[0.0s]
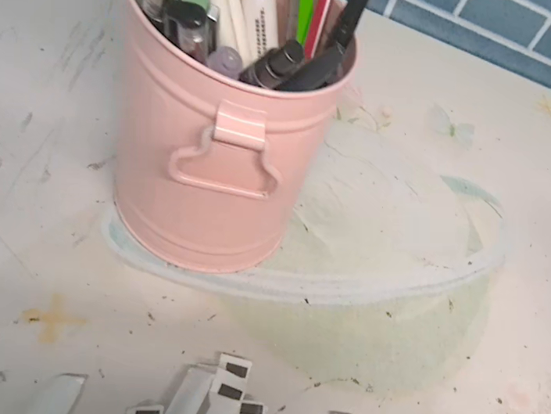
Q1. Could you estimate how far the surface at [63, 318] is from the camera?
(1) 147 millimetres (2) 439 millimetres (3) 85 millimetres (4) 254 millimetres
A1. (4)

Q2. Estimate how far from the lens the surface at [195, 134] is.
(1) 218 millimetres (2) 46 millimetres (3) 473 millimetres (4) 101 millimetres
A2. (1)

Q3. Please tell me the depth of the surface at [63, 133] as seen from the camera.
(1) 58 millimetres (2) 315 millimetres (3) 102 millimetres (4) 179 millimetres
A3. (2)

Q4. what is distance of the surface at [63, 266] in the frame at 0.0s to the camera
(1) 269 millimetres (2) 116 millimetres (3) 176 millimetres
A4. (1)

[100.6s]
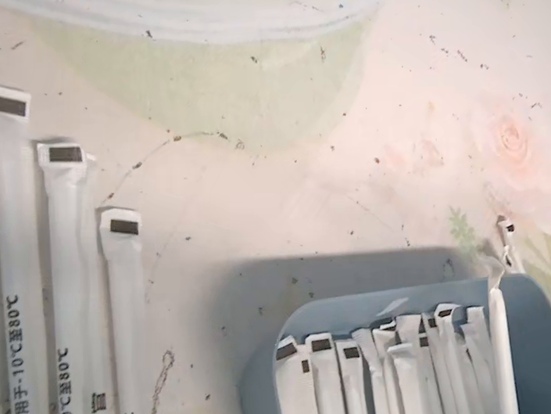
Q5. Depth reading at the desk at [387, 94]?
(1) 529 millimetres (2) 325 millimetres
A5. (2)

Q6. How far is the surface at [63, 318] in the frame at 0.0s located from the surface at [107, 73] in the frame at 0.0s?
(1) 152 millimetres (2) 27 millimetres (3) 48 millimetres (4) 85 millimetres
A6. (1)

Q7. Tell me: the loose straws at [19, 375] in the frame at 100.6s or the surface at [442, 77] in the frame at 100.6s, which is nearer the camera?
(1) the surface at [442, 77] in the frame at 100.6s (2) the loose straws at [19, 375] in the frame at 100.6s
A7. (2)

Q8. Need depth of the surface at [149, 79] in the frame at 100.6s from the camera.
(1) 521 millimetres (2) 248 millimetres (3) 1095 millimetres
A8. (2)

